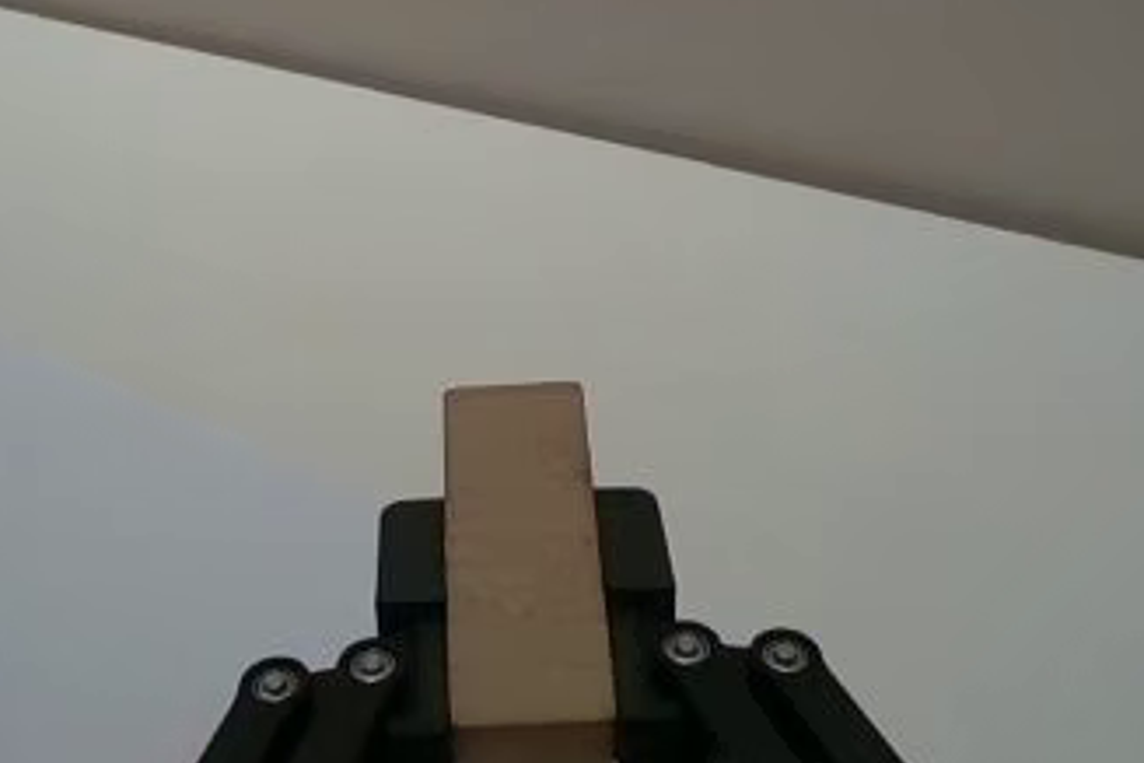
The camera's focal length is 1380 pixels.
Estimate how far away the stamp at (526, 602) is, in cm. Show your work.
Real size ≈ 1.7 cm
Opposite edges: (448, 605), (605, 599)
Size in the image = √((605 − 448)² + (605 − 599)²) = 157 px
Distance = focal length × real size / size in the image = 1380 × 1.7 / 157 = 14.9 cm
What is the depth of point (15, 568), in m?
0.313
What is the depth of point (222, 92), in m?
0.475
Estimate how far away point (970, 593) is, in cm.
30.3
